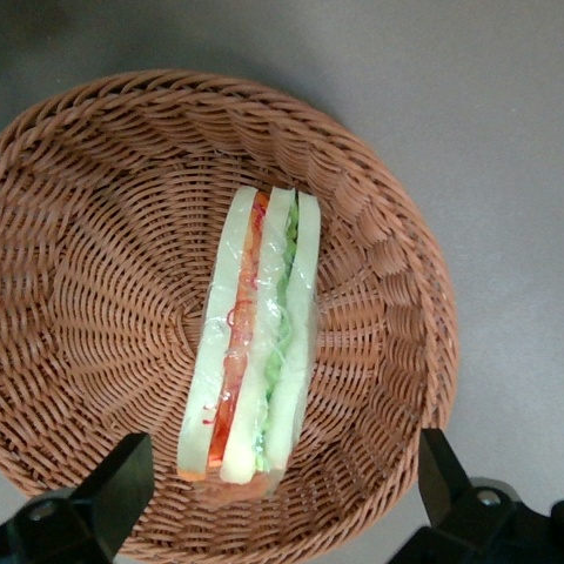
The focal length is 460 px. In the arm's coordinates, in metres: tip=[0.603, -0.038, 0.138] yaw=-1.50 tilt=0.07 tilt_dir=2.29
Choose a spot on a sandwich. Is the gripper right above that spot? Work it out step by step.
Sandwich: pixel (256, 336)
Going straight down, the gripper lands at: (338, 332)
Error right in the image ≈ -0.030 m
Error up in the image ≈ 0.023 m
Image right, in the arm's axes = (cos(yaw), sin(yaw)) = (cos(-1.50), sin(-1.50)) = (0.071, -0.997)
Image up, in the arm's axes = (-sin(yaw), cos(yaw)) = (0.997, 0.071)
Move = error right * image right + error up * image up = -0.030 * (0.071, -0.997) + 0.023 * (0.997, 0.071) = (0.021, 0.032) m
Goal = tip + move = (0.603, -0.038) + (0.021, 0.032) = (0.624, -0.006) m
Distance to move = sqrt(0.021^2 + 0.032^2) = 0.038 m
Lined up (within 0.02 m)? 0.038 >= 0.02, so no
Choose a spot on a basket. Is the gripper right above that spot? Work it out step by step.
Basket: pixel (76, 188)
Going straight down, the gripper lands at: (338, 332)
Error right in the image ≈ -0.151 m
Error up in the image ≈ 0.089 m
Image right, in the arm's axes = (cos(yaw), sin(yaw)) = (cos(-1.50), sin(-1.50)) = (0.071, -0.997)
Image up, in the arm's axes = (-sin(yaw), cos(yaw)) = (0.997, 0.071)
Move = error right * image right + error up * image up = -0.151 * (0.071, -0.997) + 0.089 * (0.997, 0.071) = (0.078, 0.157) m
Goal = tip + move = (0.603, -0.038) + (0.078, 0.157) = (0.681, 0.119) m
Distance to move = sqrt(0.078^2 + 0.157^2) = 0.175 m
Lined up (within 0.02 m)? 0.175 >= 0.02, so no
